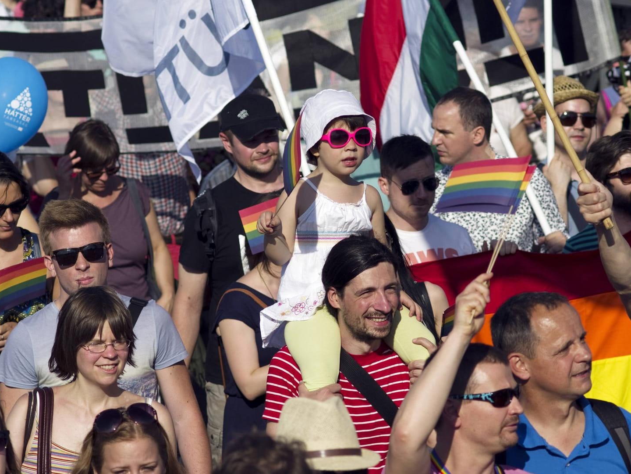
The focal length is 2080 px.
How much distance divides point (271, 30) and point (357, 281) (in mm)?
7017

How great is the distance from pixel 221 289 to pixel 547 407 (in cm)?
421

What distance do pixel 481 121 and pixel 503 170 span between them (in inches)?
71.1

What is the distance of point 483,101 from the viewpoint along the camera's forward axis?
12.5 m

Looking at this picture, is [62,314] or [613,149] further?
[613,149]

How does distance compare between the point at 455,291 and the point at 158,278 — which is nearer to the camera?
the point at 455,291

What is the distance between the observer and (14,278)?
9946mm

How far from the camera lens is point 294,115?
1531 cm

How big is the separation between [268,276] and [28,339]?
5.43 ft

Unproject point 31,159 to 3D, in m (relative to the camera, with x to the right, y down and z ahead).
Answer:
(-2.15, -0.58, 15.79)

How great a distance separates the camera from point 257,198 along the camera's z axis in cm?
1162

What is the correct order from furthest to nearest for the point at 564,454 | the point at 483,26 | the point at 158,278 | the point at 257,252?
the point at 483,26, the point at 158,278, the point at 257,252, the point at 564,454

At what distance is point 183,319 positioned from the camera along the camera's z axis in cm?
1172

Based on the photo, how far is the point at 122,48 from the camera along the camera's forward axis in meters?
13.7

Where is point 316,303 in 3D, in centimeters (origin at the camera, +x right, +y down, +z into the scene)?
(0, 27, 838)

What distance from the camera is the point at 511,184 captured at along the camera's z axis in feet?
34.0

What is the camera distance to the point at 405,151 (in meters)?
10.9

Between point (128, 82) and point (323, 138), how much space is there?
235 inches

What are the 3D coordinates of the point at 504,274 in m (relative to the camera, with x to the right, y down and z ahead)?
(0.97, 0.19, 10.67)

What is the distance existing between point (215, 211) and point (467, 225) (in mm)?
1579

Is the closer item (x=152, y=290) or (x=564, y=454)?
(x=564, y=454)

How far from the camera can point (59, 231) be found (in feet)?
30.4

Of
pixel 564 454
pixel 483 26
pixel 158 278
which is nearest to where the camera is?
pixel 564 454
